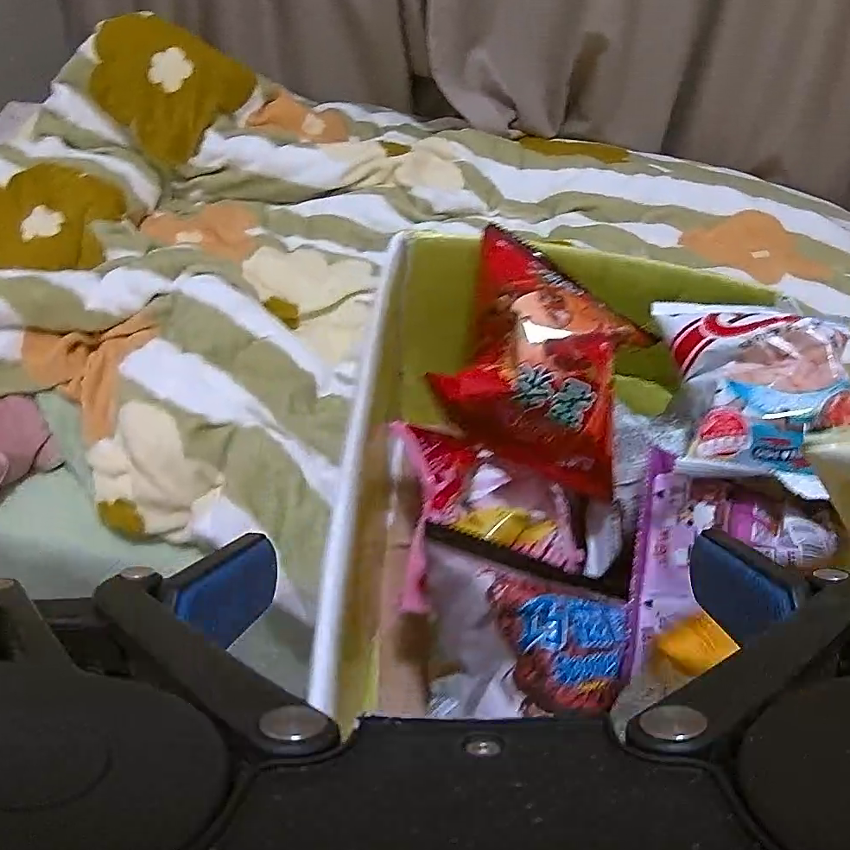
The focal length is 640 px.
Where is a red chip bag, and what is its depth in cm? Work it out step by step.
Location: (538, 379)
Edge pixels: (508, 462), (578, 285)
Size in pixels = sqrt((578 - 508)**2 + (462 - 285)**2) = 190 px
Physical size ~ 9.3 cm
Distance = focal length * physical size / size in pixels = 640 * 9.3 / 190 = 31.3 cm
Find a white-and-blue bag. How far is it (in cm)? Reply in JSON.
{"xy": [763, 388], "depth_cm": 27.2}
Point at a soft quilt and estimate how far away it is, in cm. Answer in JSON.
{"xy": [63, 310], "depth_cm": 59.7}
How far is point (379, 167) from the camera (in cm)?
98.3
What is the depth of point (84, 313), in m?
0.617
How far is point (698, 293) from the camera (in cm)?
37.0
